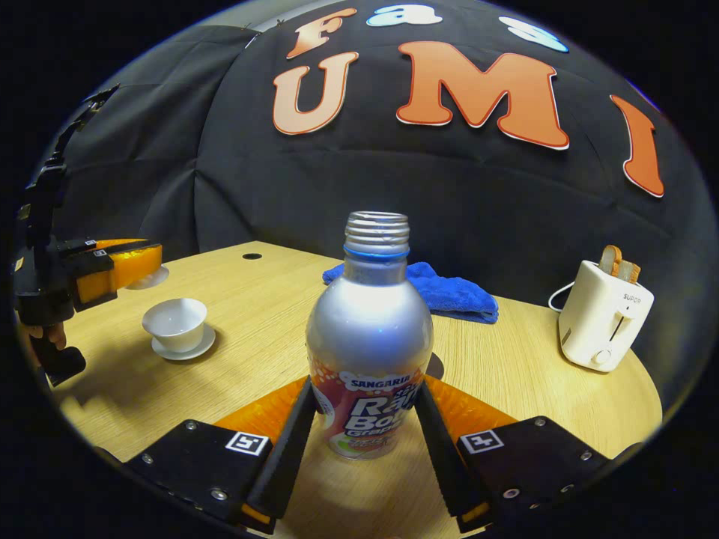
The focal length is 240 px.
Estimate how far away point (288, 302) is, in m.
0.361
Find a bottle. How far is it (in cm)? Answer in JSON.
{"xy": [368, 324], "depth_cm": 8.5}
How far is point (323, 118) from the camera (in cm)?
42.6
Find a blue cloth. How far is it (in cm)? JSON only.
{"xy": [458, 300], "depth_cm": 36.0}
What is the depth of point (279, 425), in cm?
8.4
